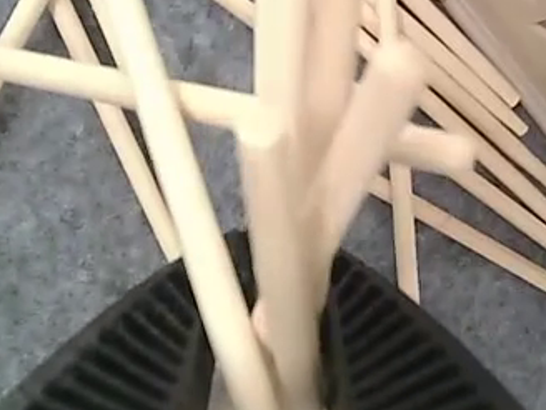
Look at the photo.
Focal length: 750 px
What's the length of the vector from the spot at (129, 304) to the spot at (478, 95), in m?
0.133
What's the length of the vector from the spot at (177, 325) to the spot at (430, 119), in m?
0.125
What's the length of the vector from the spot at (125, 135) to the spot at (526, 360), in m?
0.131
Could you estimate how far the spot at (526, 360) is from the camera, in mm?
220
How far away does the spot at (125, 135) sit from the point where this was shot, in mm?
192
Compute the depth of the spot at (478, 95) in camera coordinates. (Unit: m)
0.207
